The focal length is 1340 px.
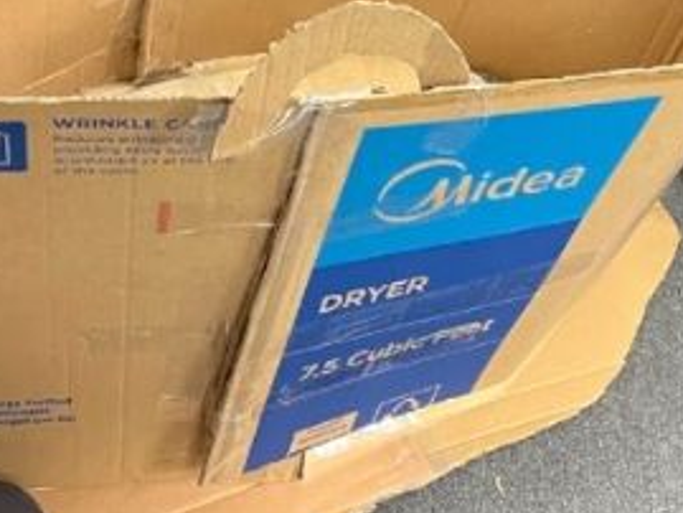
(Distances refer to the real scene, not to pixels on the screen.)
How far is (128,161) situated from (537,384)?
70 centimetres

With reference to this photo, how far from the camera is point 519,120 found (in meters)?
0.83

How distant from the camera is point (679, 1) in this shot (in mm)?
1251

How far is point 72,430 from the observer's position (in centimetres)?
111

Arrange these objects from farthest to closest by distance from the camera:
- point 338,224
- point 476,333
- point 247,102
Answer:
point 476,333 → point 338,224 → point 247,102

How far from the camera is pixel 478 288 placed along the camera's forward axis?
108 cm

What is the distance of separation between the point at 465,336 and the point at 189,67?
40 cm

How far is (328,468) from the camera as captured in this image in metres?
1.29

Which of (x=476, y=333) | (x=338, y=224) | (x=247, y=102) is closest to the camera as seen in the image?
(x=247, y=102)

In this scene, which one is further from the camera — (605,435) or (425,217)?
(605,435)

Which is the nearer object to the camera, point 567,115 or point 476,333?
point 567,115

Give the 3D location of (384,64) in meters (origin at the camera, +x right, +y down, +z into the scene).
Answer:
(0.03, -0.12, 0.84)

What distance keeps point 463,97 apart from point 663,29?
0.57m

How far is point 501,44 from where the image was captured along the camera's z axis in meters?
1.37

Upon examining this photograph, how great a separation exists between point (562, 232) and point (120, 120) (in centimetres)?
41

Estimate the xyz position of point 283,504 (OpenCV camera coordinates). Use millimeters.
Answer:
(-55, 227, 1264)

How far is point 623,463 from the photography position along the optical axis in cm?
137

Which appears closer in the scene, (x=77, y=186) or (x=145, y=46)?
(x=77, y=186)

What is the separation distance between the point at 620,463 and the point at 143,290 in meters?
0.63

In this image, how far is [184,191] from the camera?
2.69ft

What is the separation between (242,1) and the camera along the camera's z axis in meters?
1.30

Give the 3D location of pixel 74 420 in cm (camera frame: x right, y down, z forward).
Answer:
(-22, 13, 110)

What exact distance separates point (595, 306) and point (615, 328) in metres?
0.03
